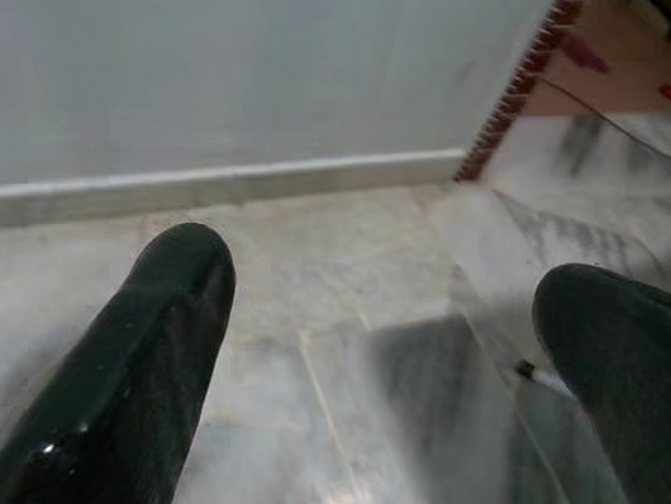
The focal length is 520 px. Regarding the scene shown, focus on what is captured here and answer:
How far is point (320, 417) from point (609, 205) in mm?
924

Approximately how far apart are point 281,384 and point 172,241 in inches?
31.00

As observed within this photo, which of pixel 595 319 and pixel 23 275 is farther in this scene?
pixel 23 275

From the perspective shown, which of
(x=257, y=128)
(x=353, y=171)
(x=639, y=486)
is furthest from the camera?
(x=353, y=171)

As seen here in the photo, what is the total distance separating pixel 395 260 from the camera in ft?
3.378

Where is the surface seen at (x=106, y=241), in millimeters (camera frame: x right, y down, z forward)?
(-404, -19, 922)

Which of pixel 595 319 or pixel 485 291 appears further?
pixel 485 291

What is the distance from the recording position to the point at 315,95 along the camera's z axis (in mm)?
881

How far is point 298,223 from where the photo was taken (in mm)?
1026

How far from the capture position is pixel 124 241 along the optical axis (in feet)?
3.045

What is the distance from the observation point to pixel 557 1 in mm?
859

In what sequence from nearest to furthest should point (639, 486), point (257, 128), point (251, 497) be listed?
point (639, 486)
point (251, 497)
point (257, 128)

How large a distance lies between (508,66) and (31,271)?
0.926 metres

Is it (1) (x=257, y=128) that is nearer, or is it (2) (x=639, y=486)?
(2) (x=639, y=486)

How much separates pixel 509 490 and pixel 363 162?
2.149 ft

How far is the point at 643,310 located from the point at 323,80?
844 millimetres

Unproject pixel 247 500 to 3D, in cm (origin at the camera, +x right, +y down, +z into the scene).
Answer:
(-12.6, 35.5, 74.3)

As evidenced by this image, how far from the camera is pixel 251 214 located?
1.013 meters

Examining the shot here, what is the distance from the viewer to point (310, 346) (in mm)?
893

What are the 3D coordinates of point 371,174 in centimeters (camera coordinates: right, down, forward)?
(7.5, -16.5, 108.5)

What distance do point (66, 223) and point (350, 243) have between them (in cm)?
51.6

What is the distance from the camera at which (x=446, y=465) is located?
84.4 cm

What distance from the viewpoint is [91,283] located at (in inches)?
34.54
